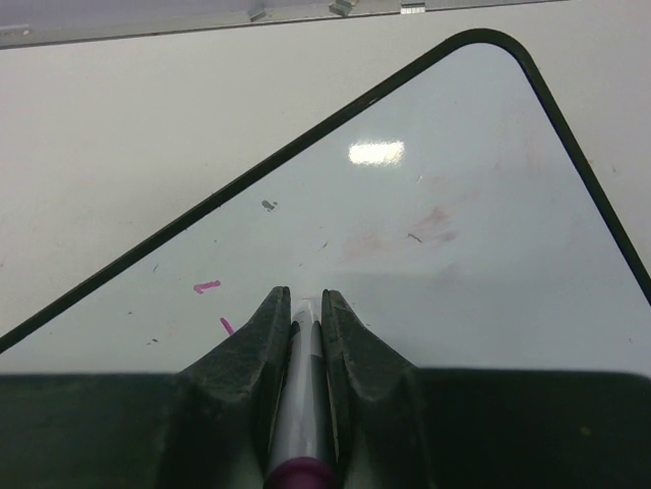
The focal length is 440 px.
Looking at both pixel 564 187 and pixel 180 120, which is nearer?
pixel 564 187

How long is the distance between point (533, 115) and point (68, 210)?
0.43 m

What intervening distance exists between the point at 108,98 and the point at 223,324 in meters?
0.41

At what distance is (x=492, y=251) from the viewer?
0.18 metres

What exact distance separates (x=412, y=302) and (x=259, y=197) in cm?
7.7

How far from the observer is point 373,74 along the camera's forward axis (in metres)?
0.42

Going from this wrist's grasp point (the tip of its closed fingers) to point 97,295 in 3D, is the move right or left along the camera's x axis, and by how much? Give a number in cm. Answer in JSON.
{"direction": "left", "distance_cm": 9.1}

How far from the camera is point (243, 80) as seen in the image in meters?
0.45

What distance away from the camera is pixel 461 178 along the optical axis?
182 mm

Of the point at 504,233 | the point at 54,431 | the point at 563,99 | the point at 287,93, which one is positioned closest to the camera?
the point at 54,431

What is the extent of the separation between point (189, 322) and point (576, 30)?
0.41 metres

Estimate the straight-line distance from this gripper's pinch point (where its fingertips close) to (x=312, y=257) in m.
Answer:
0.04

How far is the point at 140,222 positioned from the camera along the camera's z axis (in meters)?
0.41

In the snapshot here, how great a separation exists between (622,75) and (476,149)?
27.3cm

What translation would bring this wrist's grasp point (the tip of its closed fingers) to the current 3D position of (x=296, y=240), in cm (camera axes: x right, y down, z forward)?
(-0.5, -2.0, 3.5)

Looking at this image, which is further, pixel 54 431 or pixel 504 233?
pixel 504 233

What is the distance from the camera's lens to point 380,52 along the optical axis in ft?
1.40

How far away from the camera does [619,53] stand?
14.59 inches

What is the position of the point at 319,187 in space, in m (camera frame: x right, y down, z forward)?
(-0.002, -0.024, 0.186)

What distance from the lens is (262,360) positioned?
0.09m

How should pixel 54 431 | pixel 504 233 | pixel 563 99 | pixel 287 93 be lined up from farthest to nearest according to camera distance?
1. pixel 287 93
2. pixel 563 99
3. pixel 504 233
4. pixel 54 431

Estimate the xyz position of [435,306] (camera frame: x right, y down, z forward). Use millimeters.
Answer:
(45, 25, 182)

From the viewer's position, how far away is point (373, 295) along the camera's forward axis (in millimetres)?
183

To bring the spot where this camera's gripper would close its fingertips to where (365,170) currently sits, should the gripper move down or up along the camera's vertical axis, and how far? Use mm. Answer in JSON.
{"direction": "up", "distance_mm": 49}

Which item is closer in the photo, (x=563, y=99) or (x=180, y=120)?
(x=563, y=99)

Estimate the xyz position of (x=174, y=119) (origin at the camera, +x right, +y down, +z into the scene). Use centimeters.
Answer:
(-15.6, -12.8, 44.9)

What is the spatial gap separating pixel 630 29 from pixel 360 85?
9.11 inches
